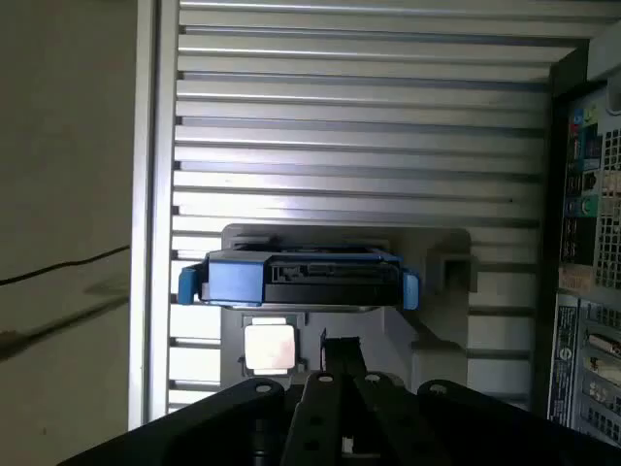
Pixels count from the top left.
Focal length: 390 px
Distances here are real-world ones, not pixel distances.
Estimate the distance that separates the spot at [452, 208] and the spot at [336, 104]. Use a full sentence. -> The estimated distance from the spot at [336, 104] to the spot at [452, 208] is 14 centimeters.
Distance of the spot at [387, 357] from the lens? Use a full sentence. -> Seen from the camera, the spot at [387, 357] lies at a depth of 33 centimeters.
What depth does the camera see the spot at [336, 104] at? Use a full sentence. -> The distance from the camera to the spot at [336, 104] is 33 centimeters.
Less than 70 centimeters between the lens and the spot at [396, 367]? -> yes
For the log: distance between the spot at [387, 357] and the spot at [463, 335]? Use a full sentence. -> Measured point to point, the spot at [387, 357] and the spot at [463, 335] are 7 centimeters apart.
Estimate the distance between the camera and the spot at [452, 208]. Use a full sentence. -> Measured from the camera, the spot at [452, 208] is 33 centimeters away.
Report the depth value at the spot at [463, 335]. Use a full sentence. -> The range from the camera to the spot at [463, 335] is 33 centimeters.
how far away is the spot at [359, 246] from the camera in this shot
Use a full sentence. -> The range from the camera to the spot at [359, 246] is 32 centimeters.
